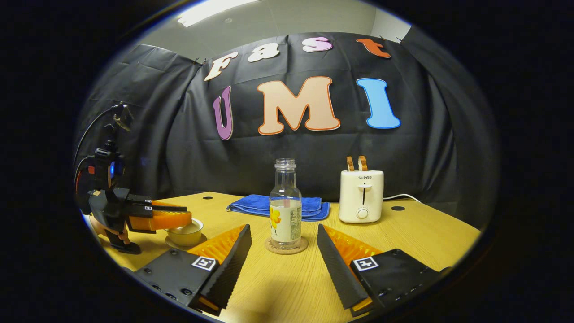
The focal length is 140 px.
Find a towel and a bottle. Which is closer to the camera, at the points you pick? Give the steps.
Towel: pixel (252, 204), depth ≈ 52.4 cm
Bottle: pixel (285, 198), depth ≈ 24.3 cm
Comparison: 24.3 < 52.4
Closer: bottle
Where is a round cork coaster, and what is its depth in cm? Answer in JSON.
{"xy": [302, 246], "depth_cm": 26.1}
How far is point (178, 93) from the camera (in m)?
0.827
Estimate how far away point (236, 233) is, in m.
0.120
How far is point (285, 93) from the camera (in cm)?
61.1
